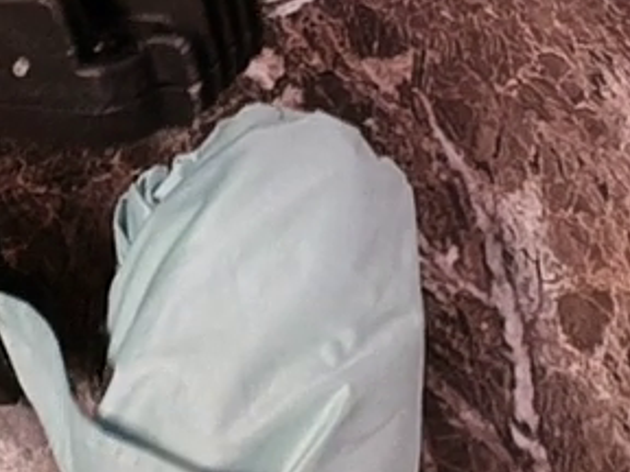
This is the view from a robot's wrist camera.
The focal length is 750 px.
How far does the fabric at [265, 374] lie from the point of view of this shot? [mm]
120 mm.
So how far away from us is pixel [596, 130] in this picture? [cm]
20.0 cm.
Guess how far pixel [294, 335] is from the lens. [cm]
12.1 cm.
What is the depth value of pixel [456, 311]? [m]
0.188 m.
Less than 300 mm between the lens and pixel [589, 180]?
Yes.
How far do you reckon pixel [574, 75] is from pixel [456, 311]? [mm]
78 mm.
